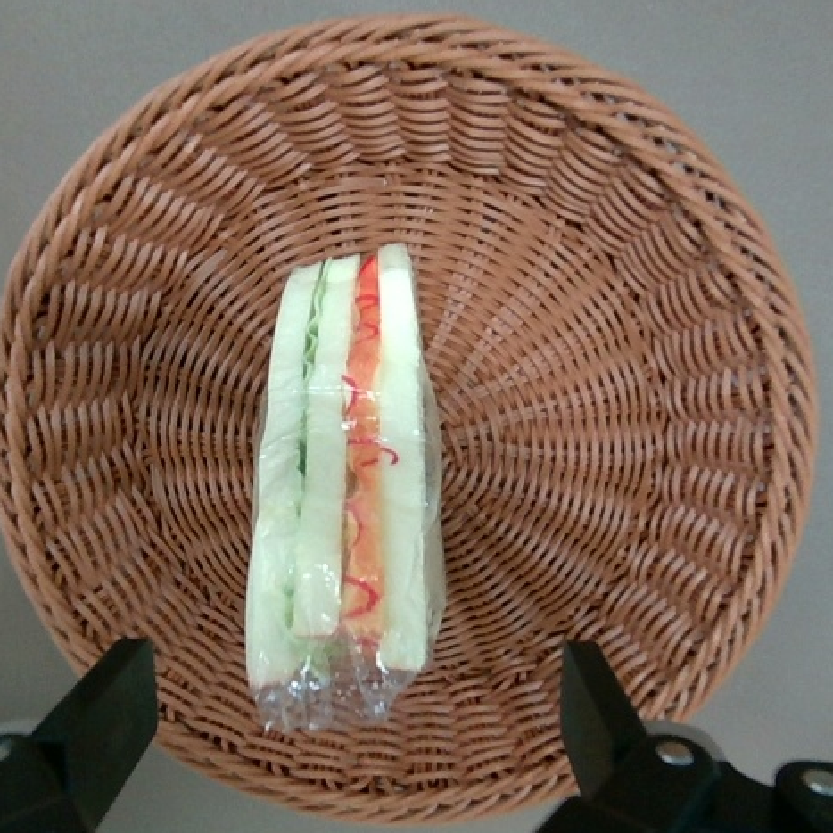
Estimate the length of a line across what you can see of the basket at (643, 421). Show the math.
Real size ≈ 29.0 cm
Edges: (56, 639), (741, 197)
Apparent size = √((741 − 56)² + (639 − 197)²) = 815 px
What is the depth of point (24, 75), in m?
0.270
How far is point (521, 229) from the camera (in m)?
0.268
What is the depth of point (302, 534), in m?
0.194
